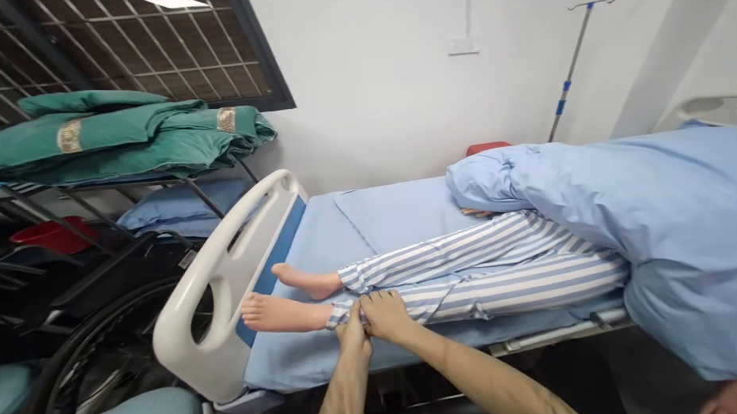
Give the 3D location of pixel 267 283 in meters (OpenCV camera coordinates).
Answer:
(-0.275, 0.283, 0.794)

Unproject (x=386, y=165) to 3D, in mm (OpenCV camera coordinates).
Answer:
(145, -425, 1850)

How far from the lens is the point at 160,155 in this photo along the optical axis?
3.407 ft

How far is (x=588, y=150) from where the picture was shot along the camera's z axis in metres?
0.55

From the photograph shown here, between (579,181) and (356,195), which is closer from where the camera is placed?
(579,181)

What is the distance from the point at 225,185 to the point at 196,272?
1.23 m

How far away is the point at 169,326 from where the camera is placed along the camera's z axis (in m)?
0.51

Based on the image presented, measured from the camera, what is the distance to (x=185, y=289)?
54.8 cm

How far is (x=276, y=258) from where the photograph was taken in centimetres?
85.6

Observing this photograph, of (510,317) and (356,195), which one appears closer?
(510,317)

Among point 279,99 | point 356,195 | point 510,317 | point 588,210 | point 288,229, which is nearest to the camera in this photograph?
point 588,210

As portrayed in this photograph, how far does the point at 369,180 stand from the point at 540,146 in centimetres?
115.8

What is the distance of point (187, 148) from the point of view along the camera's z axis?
1.04m

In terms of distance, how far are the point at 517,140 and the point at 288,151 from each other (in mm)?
1803

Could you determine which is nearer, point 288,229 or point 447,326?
point 447,326

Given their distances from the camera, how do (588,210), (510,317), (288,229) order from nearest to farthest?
(588,210)
(510,317)
(288,229)

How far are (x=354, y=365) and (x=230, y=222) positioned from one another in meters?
0.51

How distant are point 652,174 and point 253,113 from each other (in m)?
1.59

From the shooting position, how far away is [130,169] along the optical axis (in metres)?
1.16

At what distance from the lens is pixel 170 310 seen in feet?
1.70

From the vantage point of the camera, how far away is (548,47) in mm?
1071

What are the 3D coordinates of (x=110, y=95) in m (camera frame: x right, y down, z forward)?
(-1.041, -0.615, 1.179)

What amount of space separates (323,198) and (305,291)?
2.114 feet
